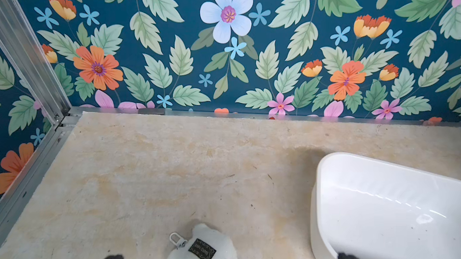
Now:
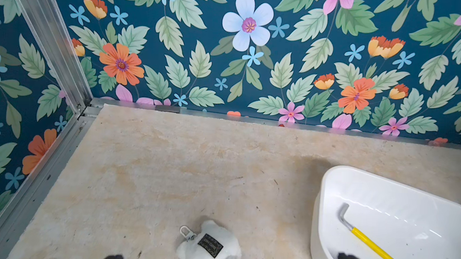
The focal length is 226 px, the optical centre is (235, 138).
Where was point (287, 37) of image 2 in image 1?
[270, 24]
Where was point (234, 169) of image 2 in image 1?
[225, 168]
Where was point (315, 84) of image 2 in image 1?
[302, 72]
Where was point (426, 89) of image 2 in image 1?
[416, 67]
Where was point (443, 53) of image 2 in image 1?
[431, 28]
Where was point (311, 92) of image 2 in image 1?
[300, 81]
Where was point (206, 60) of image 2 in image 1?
[187, 55]
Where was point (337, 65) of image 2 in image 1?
[323, 49]
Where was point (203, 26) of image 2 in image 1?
[180, 19]
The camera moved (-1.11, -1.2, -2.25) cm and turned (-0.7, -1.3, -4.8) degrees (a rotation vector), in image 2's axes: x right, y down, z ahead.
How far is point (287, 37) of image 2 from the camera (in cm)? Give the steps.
In image 1: (270, 24)
Lens distortion: small, but non-square pixels can throw off triangulation
Estimated depth: about 40.3 cm
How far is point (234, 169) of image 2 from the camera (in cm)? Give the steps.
In image 1: (225, 168)
Lens distortion: small
Corrected for the turn = (225, 168) rotated by (0.7, 1.3, 4.8) degrees = (228, 164)
Disparity in x = 228 - 234 = -6 px, too small to triangulate
Estimated depth: about 41.9 cm
